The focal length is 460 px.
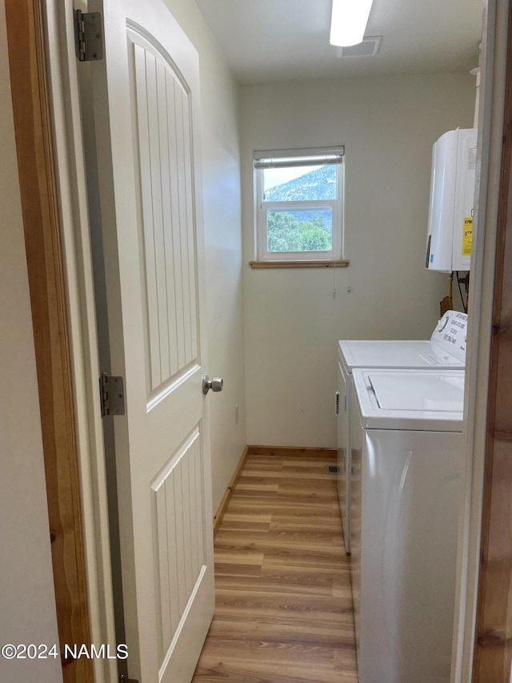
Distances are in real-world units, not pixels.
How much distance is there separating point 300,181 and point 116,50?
2255 millimetres

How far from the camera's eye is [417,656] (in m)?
1.44

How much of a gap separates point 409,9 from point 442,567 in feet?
7.45

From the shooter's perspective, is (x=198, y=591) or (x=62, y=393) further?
(x=198, y=591)

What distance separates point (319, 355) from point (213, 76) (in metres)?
1.79

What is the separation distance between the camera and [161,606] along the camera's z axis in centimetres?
123

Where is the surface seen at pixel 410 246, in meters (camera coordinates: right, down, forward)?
(0.99, -0.61, 2.94)

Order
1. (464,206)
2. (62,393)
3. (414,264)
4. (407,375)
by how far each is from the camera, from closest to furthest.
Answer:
(62,393), (407,375), (464,206), (414,264)

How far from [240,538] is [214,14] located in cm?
248

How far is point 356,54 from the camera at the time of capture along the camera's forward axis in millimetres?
2490

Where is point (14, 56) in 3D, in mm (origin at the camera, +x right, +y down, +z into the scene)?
(-414, -487, 781)

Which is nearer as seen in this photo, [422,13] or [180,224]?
[180,224]

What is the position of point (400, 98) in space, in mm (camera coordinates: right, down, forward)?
(890, -1494, 2814)

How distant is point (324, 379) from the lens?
10.4 ft

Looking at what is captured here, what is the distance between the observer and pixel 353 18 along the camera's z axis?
6.56 ft

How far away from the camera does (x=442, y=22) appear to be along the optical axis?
216cm

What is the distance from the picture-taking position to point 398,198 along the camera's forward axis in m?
2.91

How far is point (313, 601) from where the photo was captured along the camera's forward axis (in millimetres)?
1866

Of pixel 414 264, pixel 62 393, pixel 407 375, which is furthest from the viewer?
pixel 414 264

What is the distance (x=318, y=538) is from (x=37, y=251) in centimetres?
198

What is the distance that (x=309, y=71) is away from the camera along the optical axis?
2.73 metres

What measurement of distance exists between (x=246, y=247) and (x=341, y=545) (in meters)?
1.91

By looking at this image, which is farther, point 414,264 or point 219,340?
point 414,264
